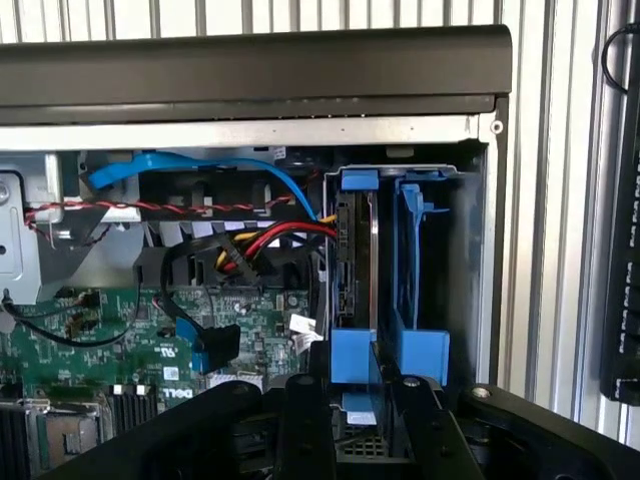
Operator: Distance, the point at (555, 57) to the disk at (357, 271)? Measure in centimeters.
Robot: They're about 26.3 cm apart.
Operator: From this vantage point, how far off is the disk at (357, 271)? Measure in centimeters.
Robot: Roughly 18.3 cm.
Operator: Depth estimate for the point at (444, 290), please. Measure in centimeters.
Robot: It's roughly 22.3 cm from the lens.
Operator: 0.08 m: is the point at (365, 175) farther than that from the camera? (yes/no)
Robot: Yes.
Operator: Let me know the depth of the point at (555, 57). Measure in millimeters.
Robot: The depth is 309 mm.
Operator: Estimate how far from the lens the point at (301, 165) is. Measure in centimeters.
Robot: I'd say 19.7 cm.
